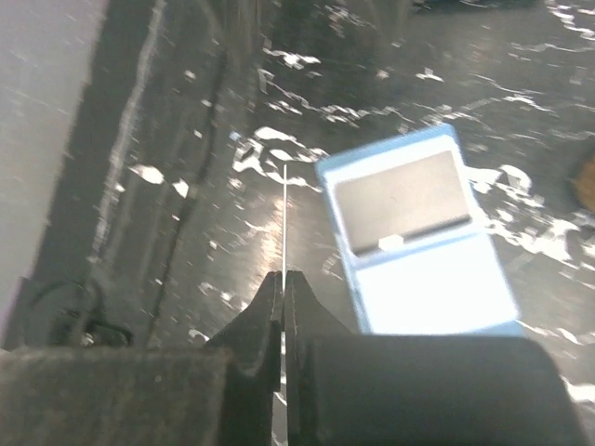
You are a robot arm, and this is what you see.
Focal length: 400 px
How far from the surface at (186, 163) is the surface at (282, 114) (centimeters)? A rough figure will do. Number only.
9

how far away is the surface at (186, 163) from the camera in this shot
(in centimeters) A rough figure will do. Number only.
33

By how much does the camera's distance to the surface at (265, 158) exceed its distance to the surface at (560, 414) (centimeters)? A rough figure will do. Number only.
29

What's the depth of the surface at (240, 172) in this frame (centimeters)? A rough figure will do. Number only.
32

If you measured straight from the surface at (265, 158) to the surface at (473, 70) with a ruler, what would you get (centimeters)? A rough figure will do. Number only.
17

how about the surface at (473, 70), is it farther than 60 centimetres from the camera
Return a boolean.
False

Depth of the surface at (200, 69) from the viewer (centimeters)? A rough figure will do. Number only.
34

